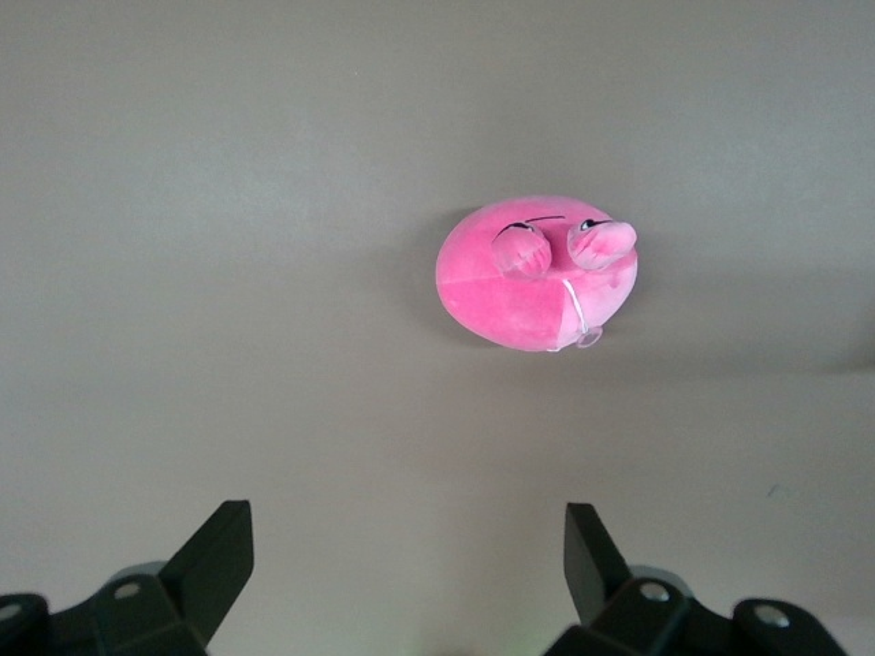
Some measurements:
Right or left: which way to slide the gripper toward the hot-pink toy? It's right for the hot-pink toy.
how much up/down does the arm need to go, in the tool frame, to face the hot-pink toy straight on 0.089 m up.
